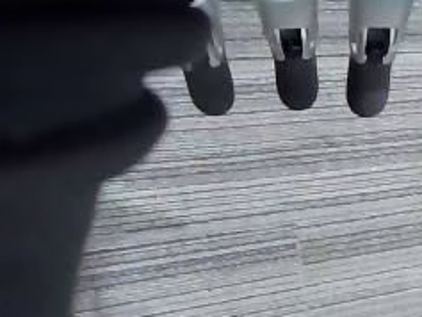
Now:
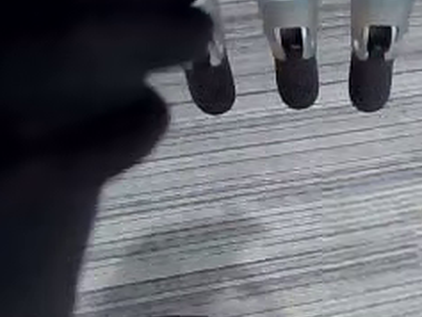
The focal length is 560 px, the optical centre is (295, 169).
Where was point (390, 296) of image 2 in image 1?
[268, 287]
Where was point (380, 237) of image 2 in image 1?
[260, 225]
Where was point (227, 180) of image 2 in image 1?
hidden
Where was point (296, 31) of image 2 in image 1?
on the gripper
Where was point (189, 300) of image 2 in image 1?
hidden
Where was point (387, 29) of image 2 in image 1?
on the gripper
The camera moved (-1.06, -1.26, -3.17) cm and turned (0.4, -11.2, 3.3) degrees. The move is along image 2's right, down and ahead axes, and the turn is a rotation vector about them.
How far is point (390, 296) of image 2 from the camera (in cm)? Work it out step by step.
Same point in image 1: (268, 287)
Lens distortion: small
Corrected for the turn = (268, 287) rotated by (-0.4, 11.2, -3.3) degrees = (385, 291)
Shift in x = 385 - 390 = -5 px, too small to triangulate
Depth ≈ 61.5 cm
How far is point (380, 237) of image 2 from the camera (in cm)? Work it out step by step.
Same point in image 1: (260, 225)
Lens distortion: small
Corrected for the turn = (260, 225) rotated by (-0.4, 11.2, -3.3) degrees = (373, 228)
Shift in y = 228 - 237 = -9 px, too small to triangulate
Depth ≈ 62.9 cm
